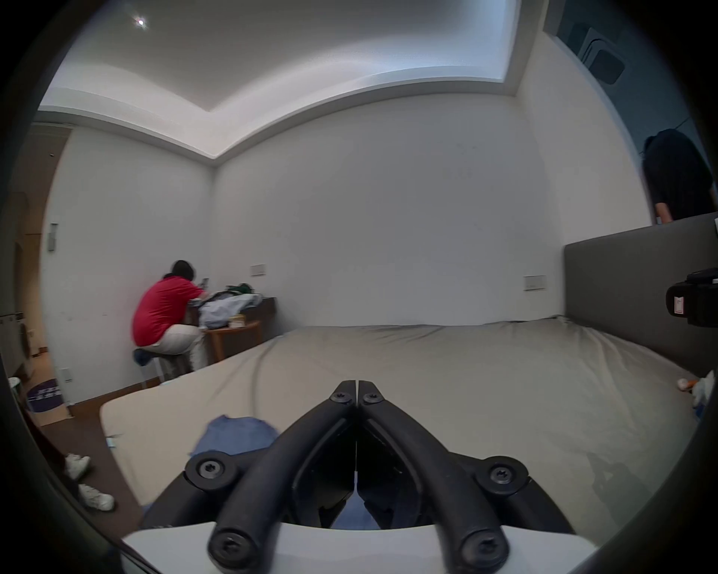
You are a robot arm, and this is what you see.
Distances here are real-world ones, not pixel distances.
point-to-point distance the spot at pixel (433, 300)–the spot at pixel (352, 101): 1.76m
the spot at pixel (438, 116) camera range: 1.24m
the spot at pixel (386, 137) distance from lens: 1.38m
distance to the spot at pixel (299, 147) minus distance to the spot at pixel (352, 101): 0.25m
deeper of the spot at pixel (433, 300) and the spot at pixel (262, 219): the spot at pixel (262, 219)
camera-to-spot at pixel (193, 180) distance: 1.71m
